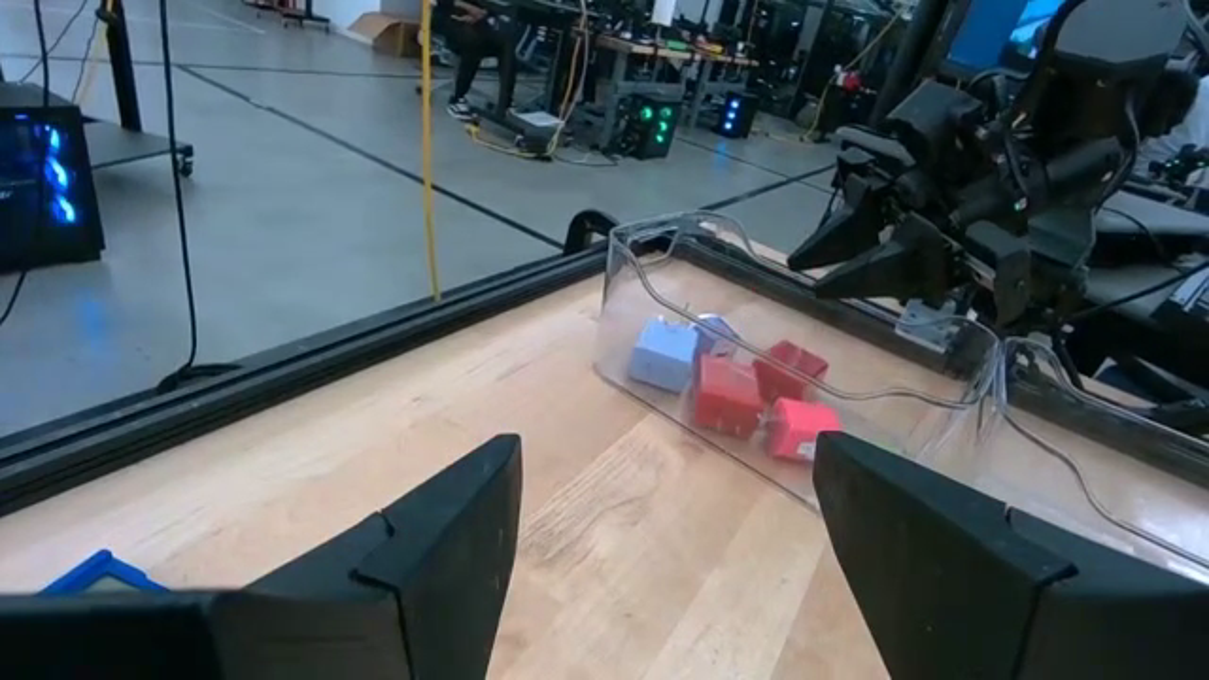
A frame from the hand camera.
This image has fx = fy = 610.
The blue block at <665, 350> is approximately 42 millimeters in width.
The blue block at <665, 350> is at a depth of 417 millimeters.
